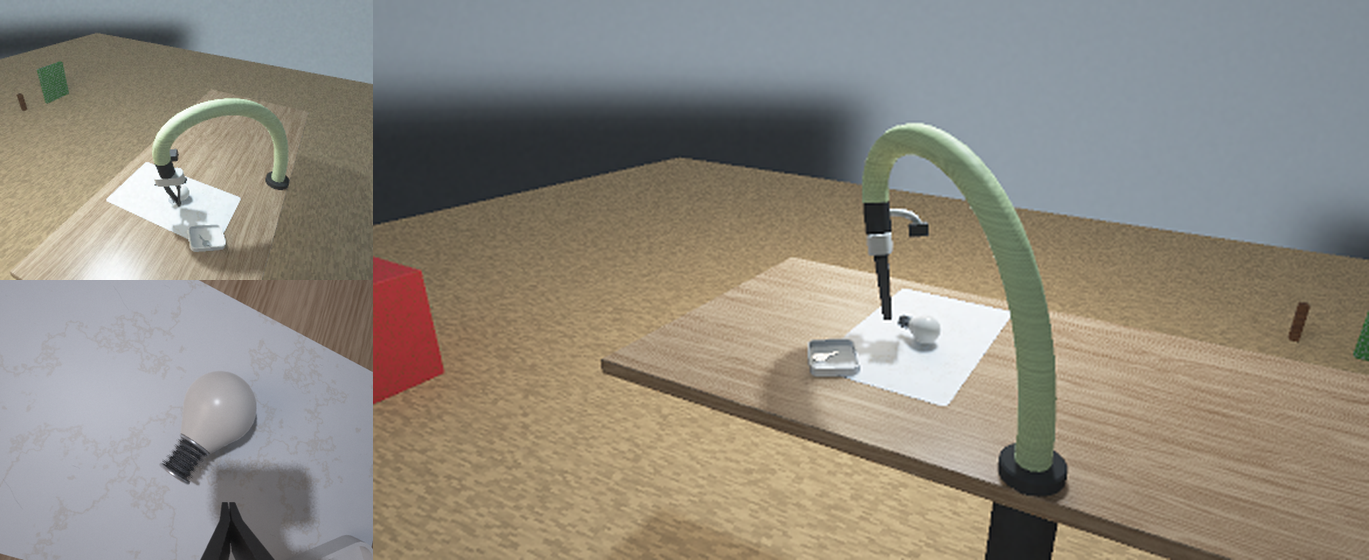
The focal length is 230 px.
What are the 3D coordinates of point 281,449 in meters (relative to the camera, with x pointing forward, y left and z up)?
(0.202, -0.087, -0.027)

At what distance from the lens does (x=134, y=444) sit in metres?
0.19

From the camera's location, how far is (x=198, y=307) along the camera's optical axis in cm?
20.4

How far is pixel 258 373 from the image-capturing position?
206 millimetres

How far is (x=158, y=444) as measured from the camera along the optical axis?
0.623 ft

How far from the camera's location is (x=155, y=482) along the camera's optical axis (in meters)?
0.19

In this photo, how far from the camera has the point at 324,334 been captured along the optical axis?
220 mm

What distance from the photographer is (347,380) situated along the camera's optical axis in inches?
8.56

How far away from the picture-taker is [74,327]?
19.0 centimetres

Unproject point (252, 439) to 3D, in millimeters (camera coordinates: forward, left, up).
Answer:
(200, -59, -17)

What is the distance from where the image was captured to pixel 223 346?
20.4cm

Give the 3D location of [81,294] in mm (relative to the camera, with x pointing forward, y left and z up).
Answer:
(193, 84, 103)
